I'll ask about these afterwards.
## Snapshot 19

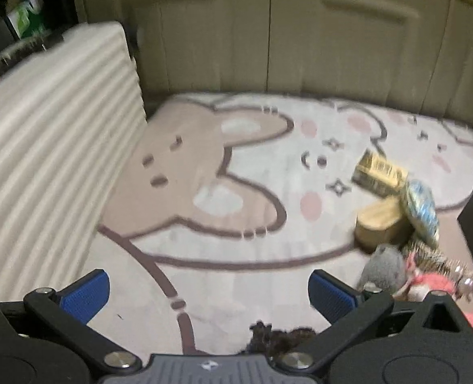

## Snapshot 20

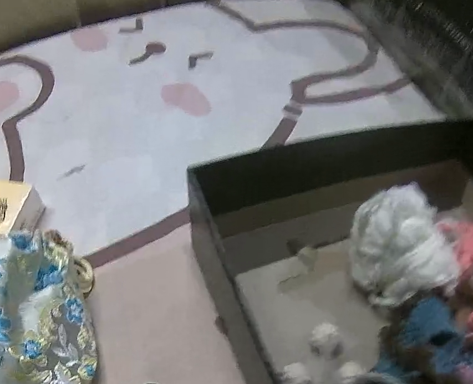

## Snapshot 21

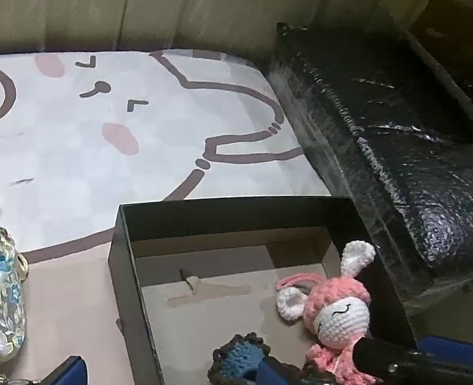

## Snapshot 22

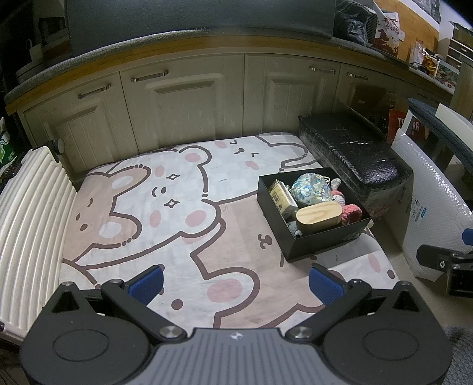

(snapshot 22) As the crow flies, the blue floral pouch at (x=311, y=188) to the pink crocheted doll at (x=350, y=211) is one hundred millimetres.
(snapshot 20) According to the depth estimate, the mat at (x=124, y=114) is three hundred thirteen millimetres from the camera.
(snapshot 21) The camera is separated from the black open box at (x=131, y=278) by two hundred eighteen millimetres.
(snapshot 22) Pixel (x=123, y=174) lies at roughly five hundred ninety-one millimetres from the camera.
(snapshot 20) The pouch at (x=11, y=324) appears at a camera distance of one hundred fifty-six millimetres.
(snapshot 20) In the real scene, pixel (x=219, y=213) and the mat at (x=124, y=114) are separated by one hundred thirty-seven millimetres, point to point.
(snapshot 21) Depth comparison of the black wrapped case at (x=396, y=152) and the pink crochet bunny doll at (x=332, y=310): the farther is the black wrapped case.
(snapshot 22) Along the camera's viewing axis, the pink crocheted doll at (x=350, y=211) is four hundred sixteen millimetres out.
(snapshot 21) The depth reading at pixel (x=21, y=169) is three hundred nine millimetres.
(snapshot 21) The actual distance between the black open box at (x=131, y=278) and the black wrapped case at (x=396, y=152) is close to three hundred nine millimetres.
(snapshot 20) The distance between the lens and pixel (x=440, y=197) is two hundred seventy-six millimetres.
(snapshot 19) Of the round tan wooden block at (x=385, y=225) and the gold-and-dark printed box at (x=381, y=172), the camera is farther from the gold-and-dark printed box.
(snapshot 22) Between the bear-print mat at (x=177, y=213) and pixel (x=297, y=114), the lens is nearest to the bear-print mat at (x=177, y=213).
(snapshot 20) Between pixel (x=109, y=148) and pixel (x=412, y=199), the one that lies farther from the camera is pixel (x=109, y=148).
